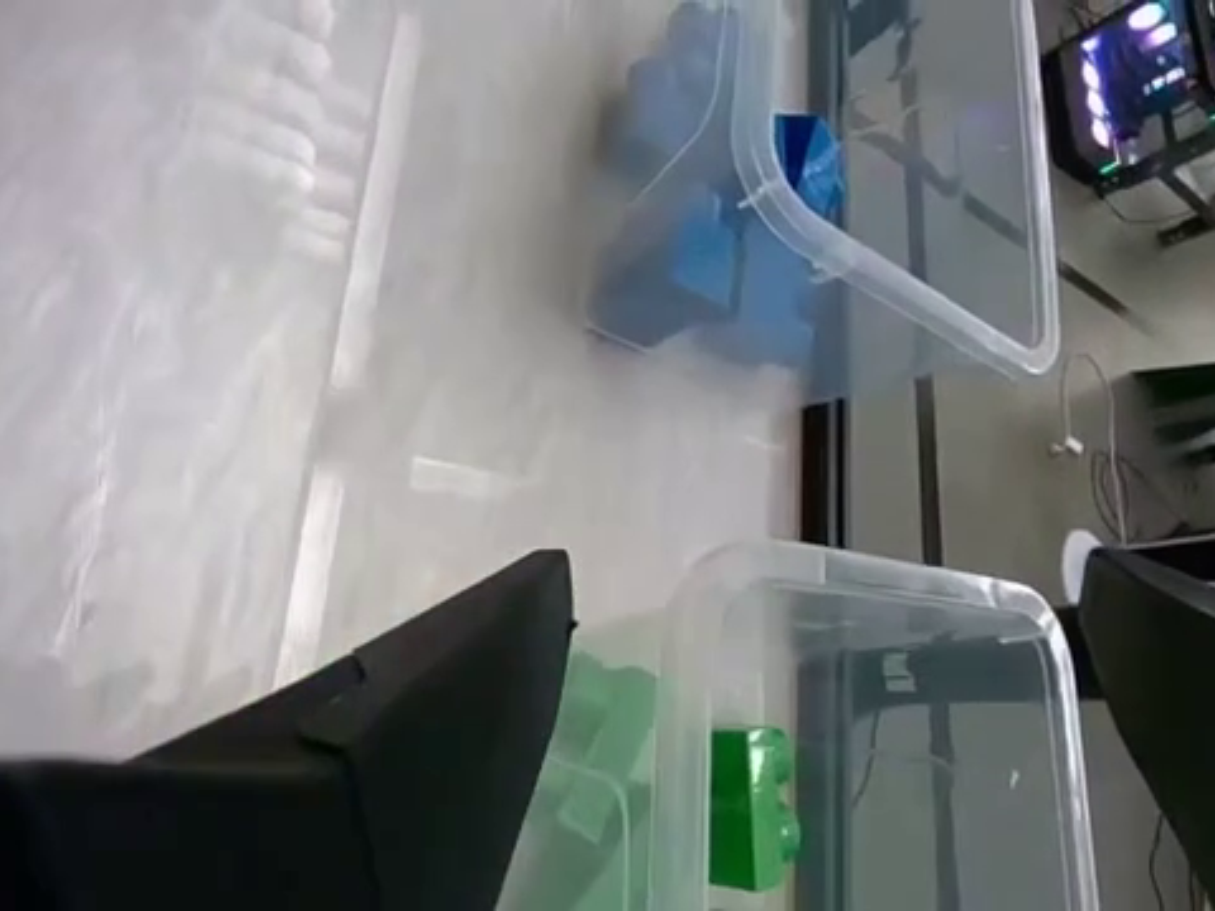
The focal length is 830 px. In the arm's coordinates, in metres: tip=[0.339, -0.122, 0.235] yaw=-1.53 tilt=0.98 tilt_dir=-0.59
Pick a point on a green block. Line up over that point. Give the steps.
Green block: pixel (753, 821)
Where the gripper would land: (303, 707)
Gap right in the picture ≈ 0.169 m
Gap up in the picture ≈ -0.037 m
Picture right, in the arm's axes = (cos(yaw), sin(yaw)) = (cos(-1.53), sin(-1.53)) = (0.041, -0.999)
Picture up, in the arm's axes = (-sin(yaw), cos(yaw)) = (0.999, 0.041)
Move = gap right · picture right + gap up · picture up = 0.169 · (0.041, -0.999) + (-0.037) · (0.999, 0.041) = (-0.030, -0.170) m
New position = tip + move = (0.339, -0.122) + (-0.030, -0.170) = (0.309, -0.292) m
Length of the move = √((-0.030)² + (-0.170)²) = 0.173 m
Lined up to begin with (within 0.02 m)? 0.173 ≥ 0.02, so no
